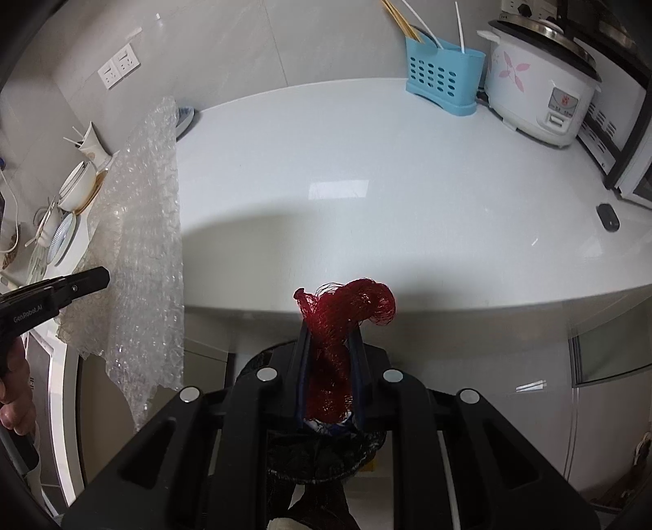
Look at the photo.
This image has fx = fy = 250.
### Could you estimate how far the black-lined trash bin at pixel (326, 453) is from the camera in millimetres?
Approximately 413 millimeters

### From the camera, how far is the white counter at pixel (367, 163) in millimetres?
Approximately 323 millimeters

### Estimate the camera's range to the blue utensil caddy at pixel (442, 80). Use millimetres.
Approximately 330 millimeters

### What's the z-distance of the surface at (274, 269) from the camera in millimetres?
Approximately 266 millimeters

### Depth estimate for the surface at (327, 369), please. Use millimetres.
Approximately 100 millimeters

